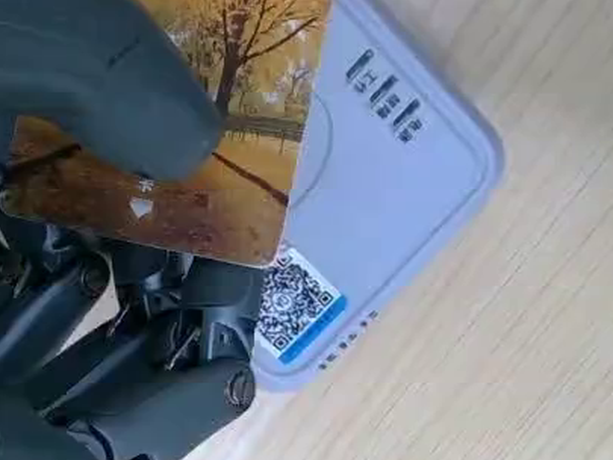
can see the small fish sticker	No.
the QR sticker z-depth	0.16 metres.
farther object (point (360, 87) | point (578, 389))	Point (578, 389).
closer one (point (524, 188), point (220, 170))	Point (220, 170).
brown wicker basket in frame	No.
